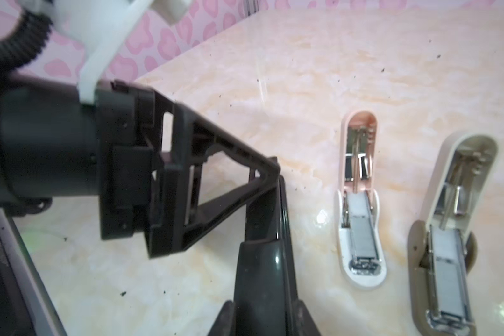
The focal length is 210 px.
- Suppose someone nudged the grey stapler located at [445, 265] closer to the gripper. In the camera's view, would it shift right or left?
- Left
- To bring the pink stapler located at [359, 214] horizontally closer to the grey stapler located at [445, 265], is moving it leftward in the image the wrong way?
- Yes
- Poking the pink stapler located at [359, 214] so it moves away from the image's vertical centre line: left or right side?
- Left
